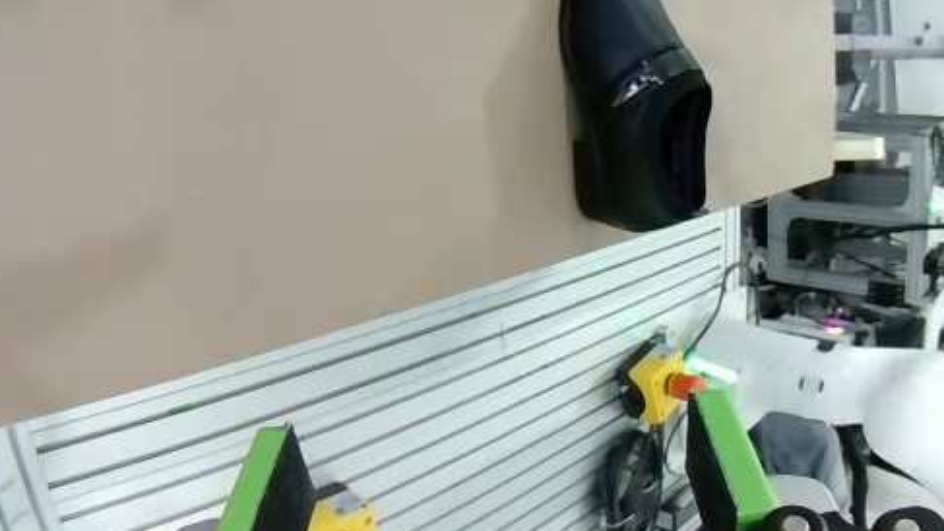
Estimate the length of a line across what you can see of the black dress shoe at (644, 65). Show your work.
True span ≈ 10.1 cm
Opposite edges: (569, 73), (695, 60)
Apparent span = √((695 - 569)² + (73 - 60)²) = 127 px
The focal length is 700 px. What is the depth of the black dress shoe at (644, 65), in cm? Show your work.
Depth = focal length · true span / apparent span = 700 · 10.1 / 127 = 55.7 cm
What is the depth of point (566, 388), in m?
0.832
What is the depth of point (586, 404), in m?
0.859
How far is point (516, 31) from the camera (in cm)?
51.4
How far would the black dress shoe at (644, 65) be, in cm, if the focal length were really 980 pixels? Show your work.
Depth = focal length · true span / apparent span = 980 · 10.1 / 127 = 77.9 cm
